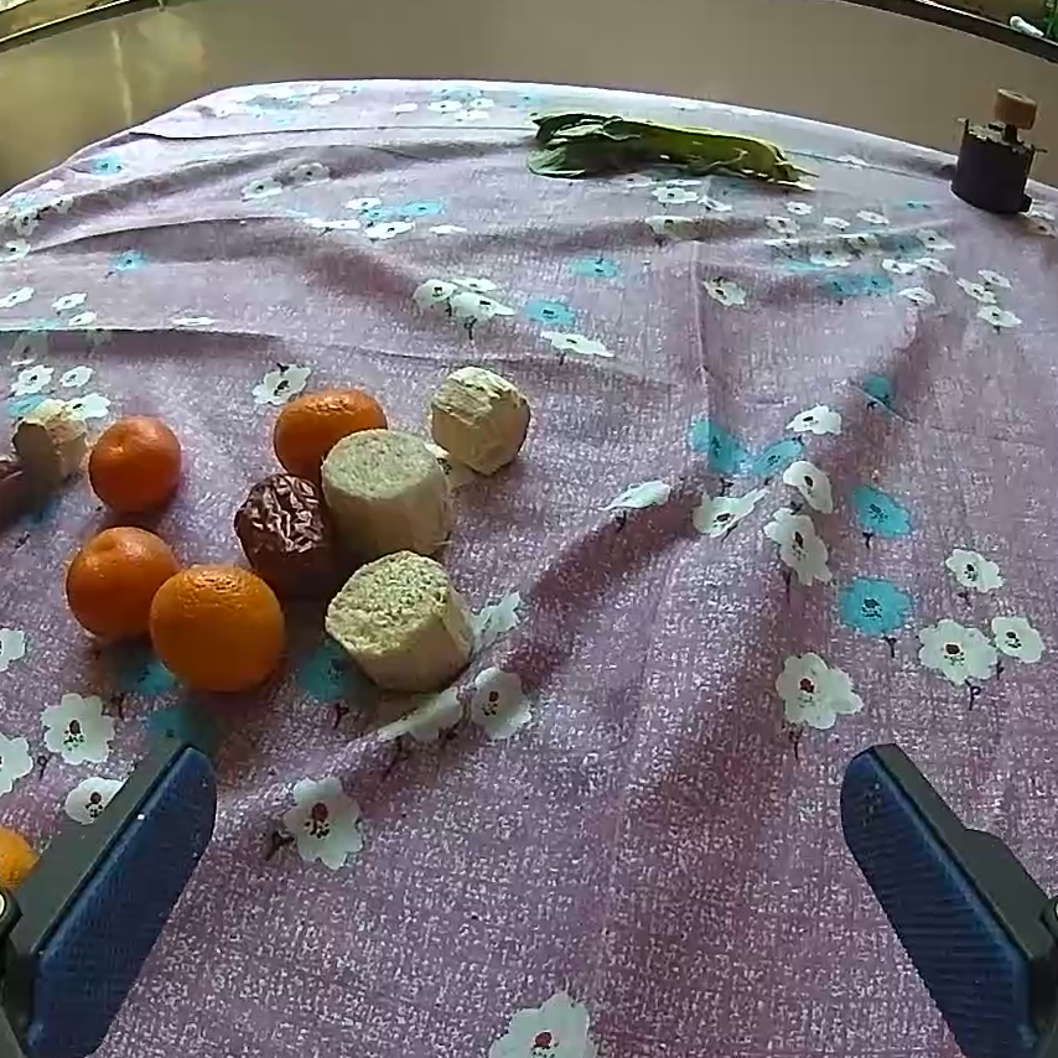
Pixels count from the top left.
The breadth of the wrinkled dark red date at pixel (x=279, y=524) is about 25 millimeters.
